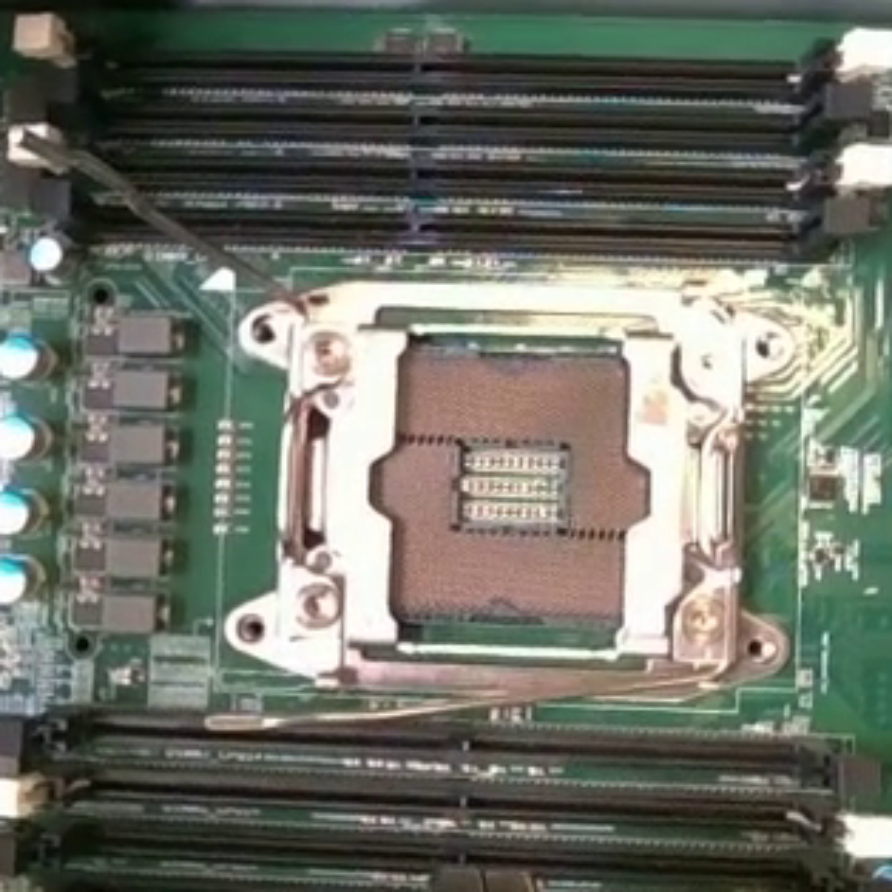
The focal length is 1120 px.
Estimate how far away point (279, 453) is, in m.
0.211
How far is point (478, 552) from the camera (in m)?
0.207
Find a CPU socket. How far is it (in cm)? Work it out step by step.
Pixel: (509, 455)
Edges: (283, 481), (740, 494)
Size in the image = √((740 - 283)² + (494 - 481)²) = 457 px
Physical size ≈ 8.3 cm
Distance = focal length · physical size / size in the image = 1120 · 8.3 / 457 = 20.3 cm
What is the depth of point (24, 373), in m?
0.207
